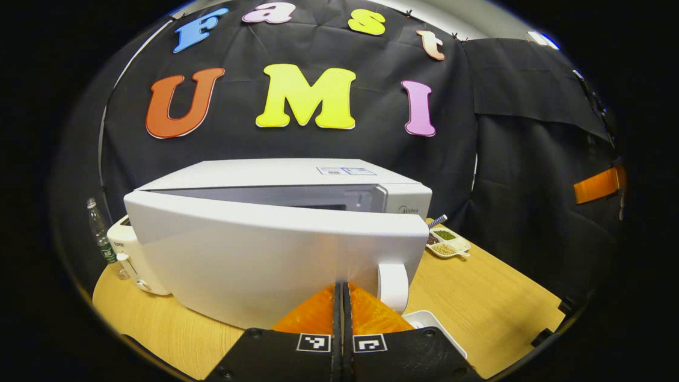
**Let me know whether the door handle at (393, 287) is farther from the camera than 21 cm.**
No.

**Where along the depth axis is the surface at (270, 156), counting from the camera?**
About 59.7 cm.

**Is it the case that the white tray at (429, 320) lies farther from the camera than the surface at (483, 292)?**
No.

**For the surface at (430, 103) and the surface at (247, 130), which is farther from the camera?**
The surface at (430, 103).

